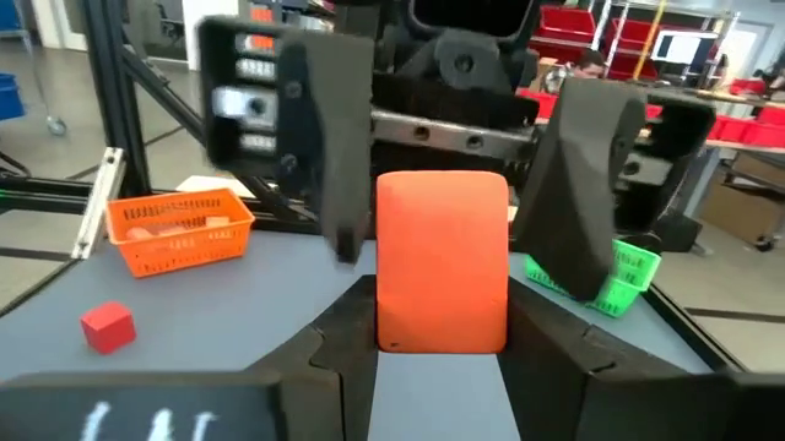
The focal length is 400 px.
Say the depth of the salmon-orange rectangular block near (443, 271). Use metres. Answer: Roughly 0.091 metres from the viewpoint.
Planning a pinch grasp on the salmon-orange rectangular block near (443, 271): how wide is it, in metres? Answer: My estimate is 0.029 metres.
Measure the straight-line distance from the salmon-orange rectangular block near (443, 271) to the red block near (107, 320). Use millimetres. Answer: Looks like 372 millimetres.
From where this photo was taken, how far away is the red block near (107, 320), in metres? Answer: 0.344 metres from the camera.
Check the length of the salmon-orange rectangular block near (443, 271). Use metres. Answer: Probably 0.041 metres.
